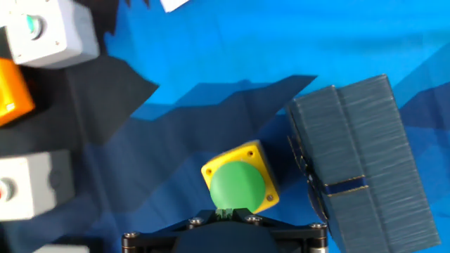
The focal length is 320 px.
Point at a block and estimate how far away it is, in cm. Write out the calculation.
Position in the image: (36, 185)
Opposite edges: (30, 154), (38, 214)
Apparent size = √((38 - 30)² + (214 - 154)²) = 61 px
True size ≈ 7.7 cm
Distance from the camera = focal length × true size / apparent size = 320 × 7.7 / 61 = 40.4 cm
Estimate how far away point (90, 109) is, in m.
0.457
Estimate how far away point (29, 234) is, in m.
0.491
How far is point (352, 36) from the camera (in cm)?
38.5
